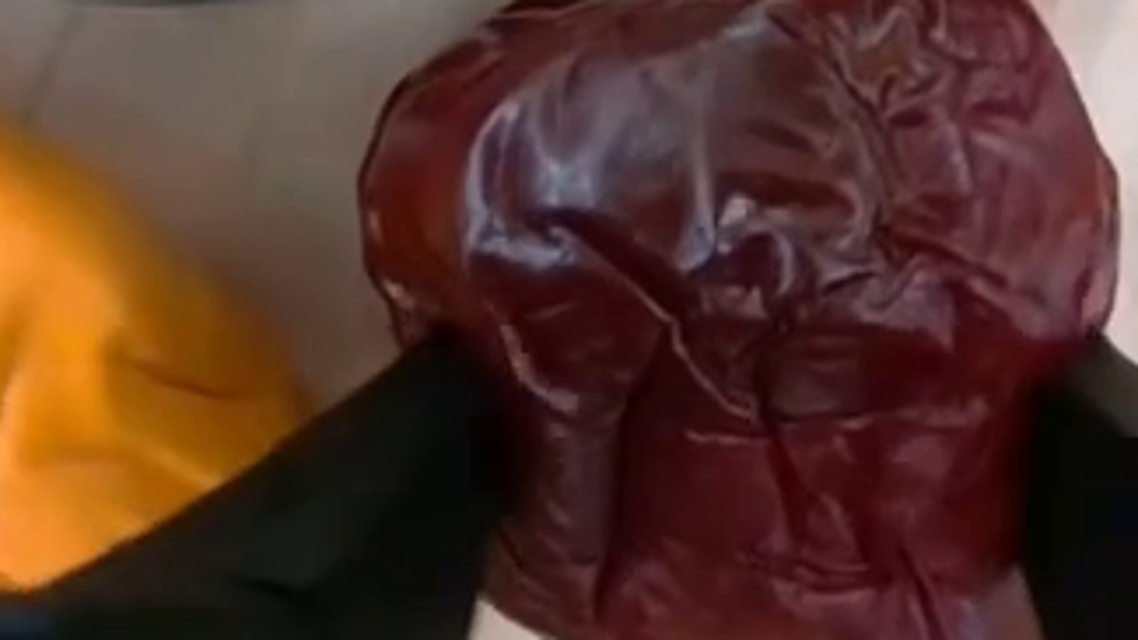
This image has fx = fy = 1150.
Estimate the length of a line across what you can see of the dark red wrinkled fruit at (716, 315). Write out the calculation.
Actual size ≈ 6.0 cm
Opposite edges: (367, 248), (1044, 378)
Apparent size = √((1044 - 367)² + (378 - 248)²) = 689 px
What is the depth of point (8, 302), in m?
0.103
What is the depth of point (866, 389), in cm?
9.1
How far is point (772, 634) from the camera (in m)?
0.095
